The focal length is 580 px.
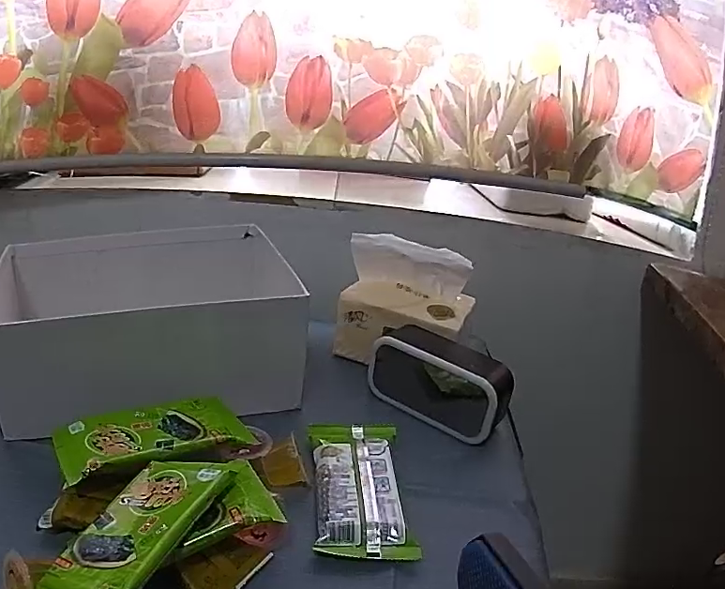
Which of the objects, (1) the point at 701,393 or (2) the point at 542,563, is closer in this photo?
(2) the point at 542,563

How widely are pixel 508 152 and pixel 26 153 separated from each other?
0.655 m

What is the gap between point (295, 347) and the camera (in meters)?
0.513

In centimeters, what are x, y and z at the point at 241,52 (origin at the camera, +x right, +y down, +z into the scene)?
(-13.4, -30.6, 66.6)

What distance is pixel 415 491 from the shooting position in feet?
1.501

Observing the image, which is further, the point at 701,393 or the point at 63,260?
the point at 701,393

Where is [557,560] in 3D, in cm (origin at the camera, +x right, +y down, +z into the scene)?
(41.2, 49.4, 101.0)

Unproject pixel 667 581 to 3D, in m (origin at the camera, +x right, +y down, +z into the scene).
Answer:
(0.724, 0.580, 1.046)

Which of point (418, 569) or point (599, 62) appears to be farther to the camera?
point (599, 62)

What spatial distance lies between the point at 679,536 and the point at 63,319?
1.177 metres

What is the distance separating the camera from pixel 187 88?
26.70 inches

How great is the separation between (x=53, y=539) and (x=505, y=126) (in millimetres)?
697

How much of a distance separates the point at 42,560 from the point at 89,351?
0.178 metres

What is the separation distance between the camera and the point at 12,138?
673 mm

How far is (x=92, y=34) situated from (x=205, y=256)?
0.336 m

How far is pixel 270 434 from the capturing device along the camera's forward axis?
502mm

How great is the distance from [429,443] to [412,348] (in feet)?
0.291

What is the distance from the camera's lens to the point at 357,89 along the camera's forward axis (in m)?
0.701

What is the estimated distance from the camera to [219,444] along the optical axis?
0.418 meters

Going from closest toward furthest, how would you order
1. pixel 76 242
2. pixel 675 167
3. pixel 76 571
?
1. pixel 76 571
2. pixel 76 242
3. pixel 675 167

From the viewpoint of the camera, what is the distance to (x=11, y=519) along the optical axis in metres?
0.352

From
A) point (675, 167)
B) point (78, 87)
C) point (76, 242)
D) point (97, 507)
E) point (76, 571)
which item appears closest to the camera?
point (76, 571)

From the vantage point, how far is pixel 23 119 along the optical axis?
66.6 centimetres
